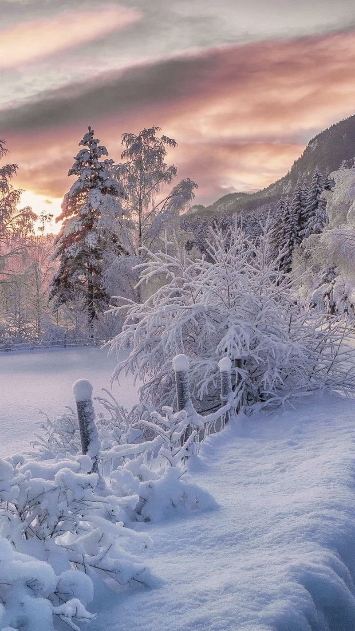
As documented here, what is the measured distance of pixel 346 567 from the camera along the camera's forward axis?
2.57 metres

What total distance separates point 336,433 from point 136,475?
9.00 feet

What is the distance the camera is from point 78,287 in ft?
69.9

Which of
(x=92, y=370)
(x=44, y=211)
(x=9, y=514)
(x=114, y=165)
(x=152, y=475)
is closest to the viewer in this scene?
(x=9, y=514)

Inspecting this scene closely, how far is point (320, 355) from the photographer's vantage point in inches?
277

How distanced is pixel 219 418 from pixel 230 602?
4.91 metres

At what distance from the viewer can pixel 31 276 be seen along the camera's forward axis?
26250mm

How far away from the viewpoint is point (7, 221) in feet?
71.7

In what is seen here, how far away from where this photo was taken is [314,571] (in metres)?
2.30

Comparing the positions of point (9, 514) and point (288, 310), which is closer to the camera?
point (9, 514)

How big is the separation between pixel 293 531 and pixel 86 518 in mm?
1299

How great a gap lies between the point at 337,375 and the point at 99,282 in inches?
623

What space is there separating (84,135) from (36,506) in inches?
859

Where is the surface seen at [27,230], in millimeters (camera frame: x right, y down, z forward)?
(-7591, -4295, 22625)

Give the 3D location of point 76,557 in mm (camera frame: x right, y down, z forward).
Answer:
(-464, 1113, 2059)

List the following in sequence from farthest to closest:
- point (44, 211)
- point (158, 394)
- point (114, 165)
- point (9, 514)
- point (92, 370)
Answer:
point (44, 211), point (114, 165), point (92, 370), point (158, 394), point (9, 514)

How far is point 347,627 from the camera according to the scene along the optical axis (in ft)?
7.59

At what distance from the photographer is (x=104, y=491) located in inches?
113

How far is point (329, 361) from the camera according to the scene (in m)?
7.62

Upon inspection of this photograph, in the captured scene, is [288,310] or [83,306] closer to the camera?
[288,310]

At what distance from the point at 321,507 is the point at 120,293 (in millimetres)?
17968

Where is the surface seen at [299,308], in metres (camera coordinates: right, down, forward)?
(2.11, -0.13, 7.71)

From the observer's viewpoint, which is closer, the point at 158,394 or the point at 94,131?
the point at 158,394
